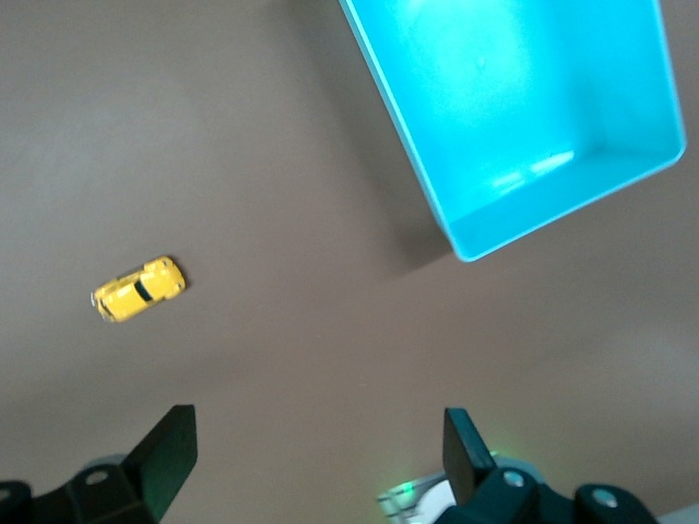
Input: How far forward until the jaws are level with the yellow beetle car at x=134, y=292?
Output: 12.8 in.
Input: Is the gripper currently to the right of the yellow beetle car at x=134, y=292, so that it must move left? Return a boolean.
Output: True
